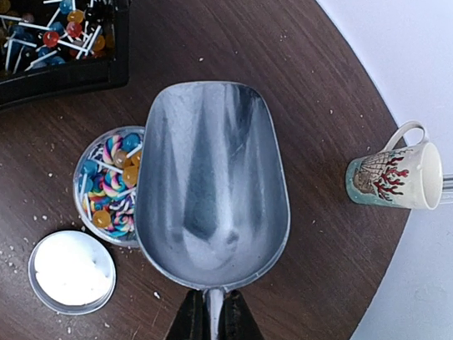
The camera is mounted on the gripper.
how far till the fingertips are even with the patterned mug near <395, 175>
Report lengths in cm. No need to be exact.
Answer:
22 cm in the pointing direction.
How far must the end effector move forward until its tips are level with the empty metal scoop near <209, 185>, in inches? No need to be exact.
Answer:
Close to 2 in.
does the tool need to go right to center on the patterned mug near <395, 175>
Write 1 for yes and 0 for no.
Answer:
1
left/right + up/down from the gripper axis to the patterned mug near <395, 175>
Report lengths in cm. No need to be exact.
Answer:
It's 25 cm right and 7 cm down.
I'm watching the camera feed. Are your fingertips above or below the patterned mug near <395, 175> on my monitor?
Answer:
The fingertips appear below the patterned mug near <395, 175> in the picture.
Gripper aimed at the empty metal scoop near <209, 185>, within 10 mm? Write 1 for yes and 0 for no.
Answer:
0
